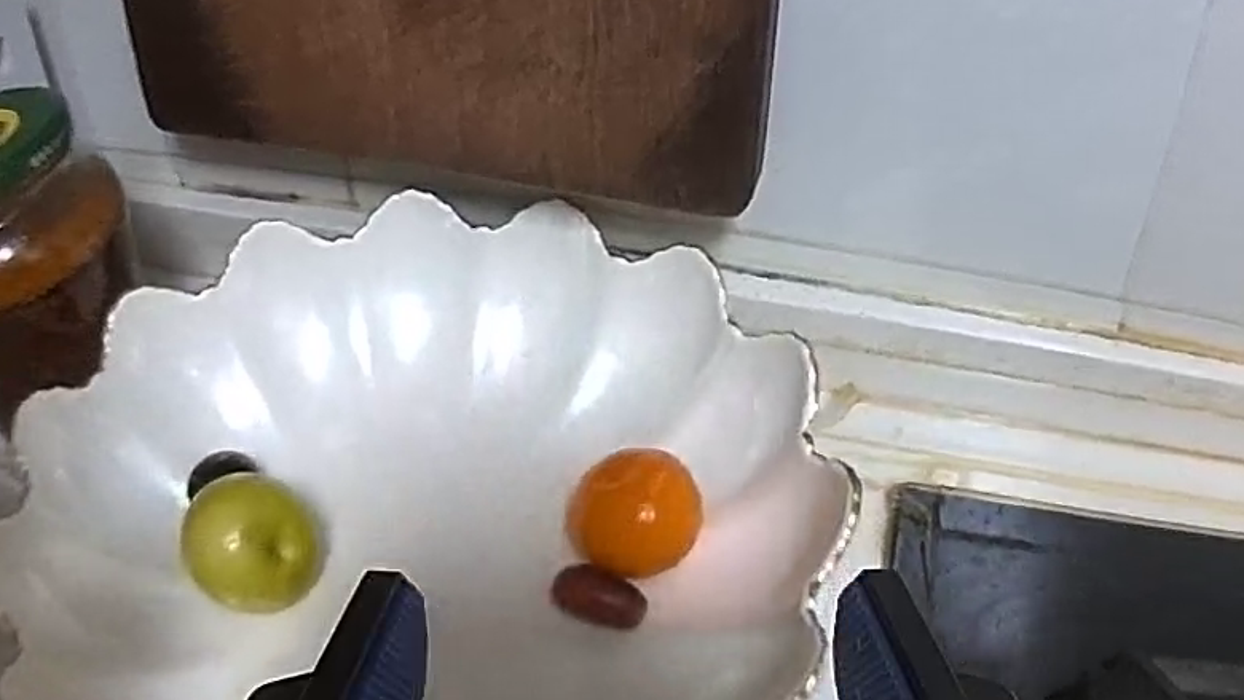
Input: In which direction, rightward or leftward from the camera, would a sideways sweep of the green fruit at pixel <248, 528> bring it into contact with the orange at pixel <637, 507>?
Output: rightward
Input: Which side of the orange at pixel <637, 507> would I tap, left or right as seen in the image, to move it farther from the green fruit at pixel <248, 528>?
Output: left
